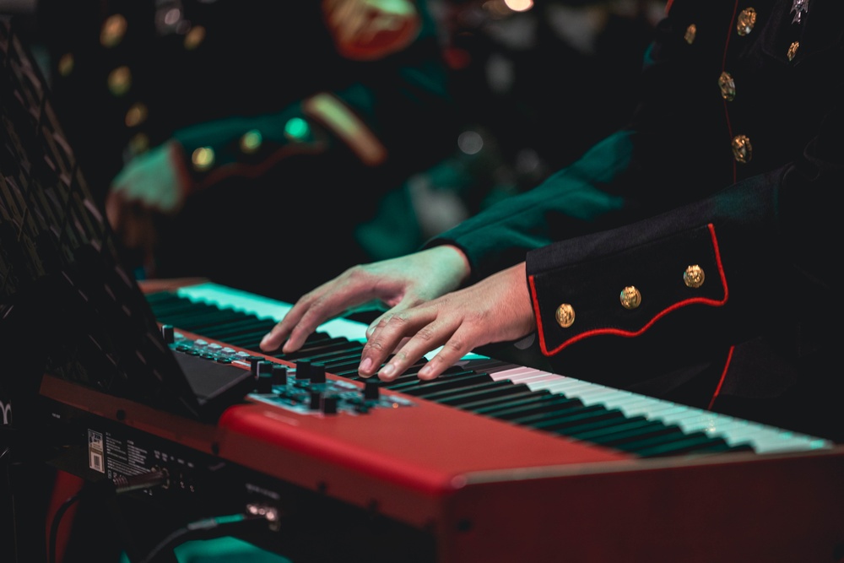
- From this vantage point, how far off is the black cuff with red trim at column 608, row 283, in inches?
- 44.3 inches
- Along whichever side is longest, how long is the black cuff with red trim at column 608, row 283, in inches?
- 5.7 inches
